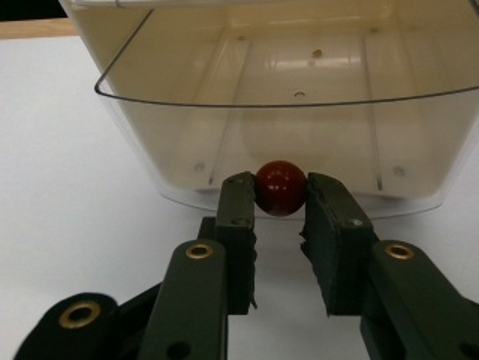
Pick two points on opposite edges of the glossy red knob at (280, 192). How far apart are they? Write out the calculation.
Physical span ≈ 1.7 cm
Edge pixels: (280, 161), (280, 215)
Span in pixels = 215 - 161 = 54 px
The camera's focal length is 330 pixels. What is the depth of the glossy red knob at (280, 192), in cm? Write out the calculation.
Depth = focal length × physical span / span in pixels = 330 × 1.7 / 54 = 10.4 cm
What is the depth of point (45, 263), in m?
0.166
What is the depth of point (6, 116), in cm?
26.0
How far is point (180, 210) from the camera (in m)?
0.174
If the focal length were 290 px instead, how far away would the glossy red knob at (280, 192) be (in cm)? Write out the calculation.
Depth = focal length × physical span / span in pixels = 290 × 1.7 / 54 = 9.1 cm
